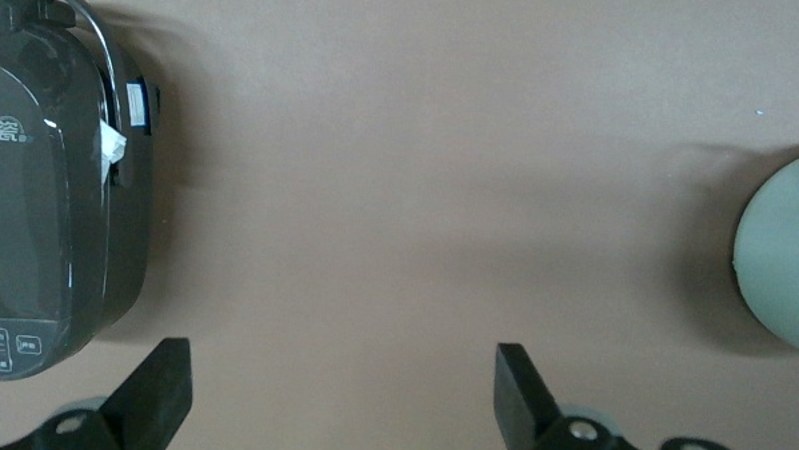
fingertip-to-large black electric cooker located at (26,170) distance: 16.1 inches
